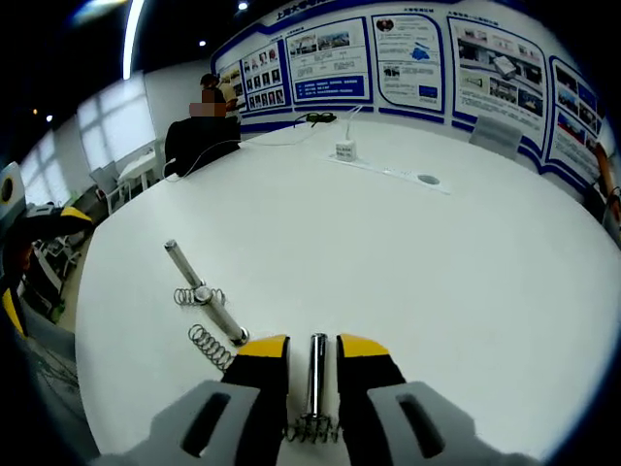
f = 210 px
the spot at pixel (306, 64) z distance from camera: 1847 mm.
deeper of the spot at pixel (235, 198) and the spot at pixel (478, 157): The spot at pixel (478, 157).
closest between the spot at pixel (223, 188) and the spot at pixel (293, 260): The spot at pixel (293, 260).
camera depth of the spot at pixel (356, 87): 1732 mm.
